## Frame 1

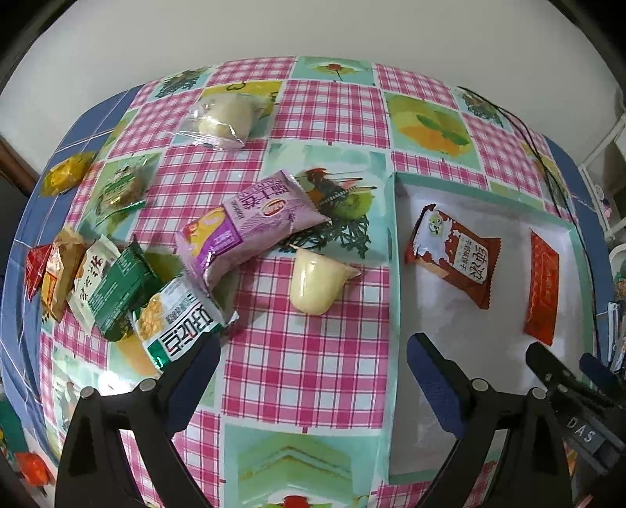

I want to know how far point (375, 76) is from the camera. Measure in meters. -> About 0.26 m.
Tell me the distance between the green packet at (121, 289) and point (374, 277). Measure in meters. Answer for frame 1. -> About 0.20 m.
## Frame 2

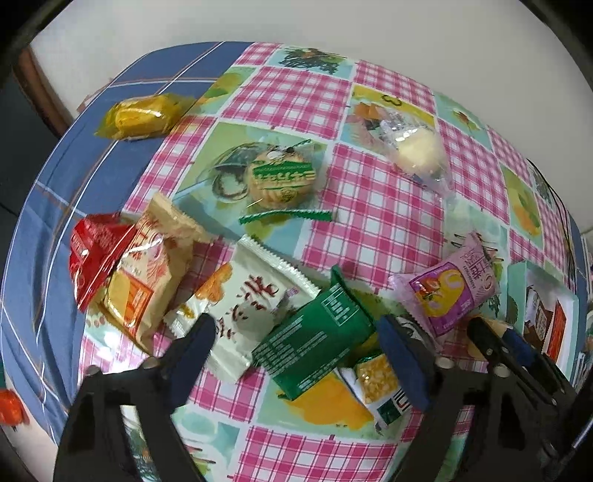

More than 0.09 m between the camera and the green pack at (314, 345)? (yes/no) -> Yes.
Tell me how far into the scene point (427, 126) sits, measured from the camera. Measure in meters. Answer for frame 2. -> About 0.16 m.
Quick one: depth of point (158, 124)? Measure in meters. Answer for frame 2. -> About 0.17 m.
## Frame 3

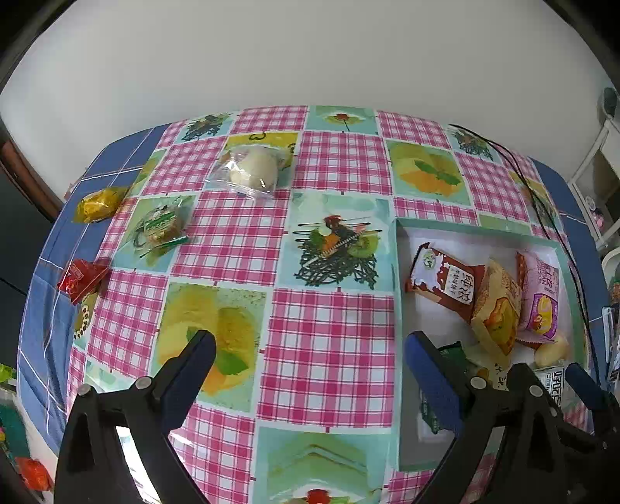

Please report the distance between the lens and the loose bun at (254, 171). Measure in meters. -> About 0.24 m.
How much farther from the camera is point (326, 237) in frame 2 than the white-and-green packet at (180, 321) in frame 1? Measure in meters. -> 0.03 m.
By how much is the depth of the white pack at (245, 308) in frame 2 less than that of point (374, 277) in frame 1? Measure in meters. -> 0.04 m.
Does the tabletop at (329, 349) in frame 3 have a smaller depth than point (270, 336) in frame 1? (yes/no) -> No.
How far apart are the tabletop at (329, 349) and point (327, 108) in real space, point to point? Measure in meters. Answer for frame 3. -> About 0.39 m.
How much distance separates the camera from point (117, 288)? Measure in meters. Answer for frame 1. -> About 0.14 m.
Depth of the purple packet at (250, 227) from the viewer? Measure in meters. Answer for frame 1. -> About 0.15 m.
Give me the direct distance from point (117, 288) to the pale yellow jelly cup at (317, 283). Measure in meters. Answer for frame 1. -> About 0.16 m.
